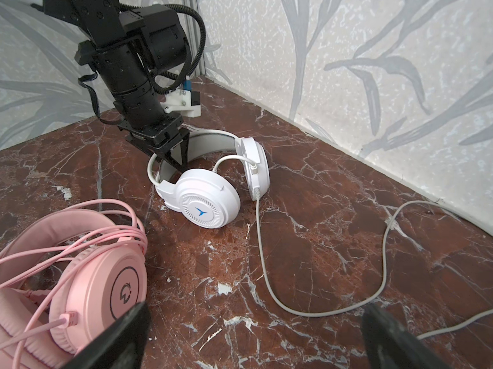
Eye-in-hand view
Facing the camera, which way do I nudge the white headphones seen at 206,201 so it gets nearer the pink headphones seen at 53,295, my right or left?
right

Which is nearer to bumping into the bottom border of the picture: the white headphones seen at 206,201 or the pink headphones seen at 53,295?
the pink headphones

From the camera's view, which side of the gripper, right or left, is the same side the white headphones seen at 206,201 is on?
left

Would the white headphones seen at 206,201 need a longer hook than the pink headphones seen at 53,295 to pull it in to the camera?
yes

In a top-to-bottom list of what's in the photo, would the white headphones seen at 206,201 be placed ahead of the pink headphones seen at 53,295?
yes

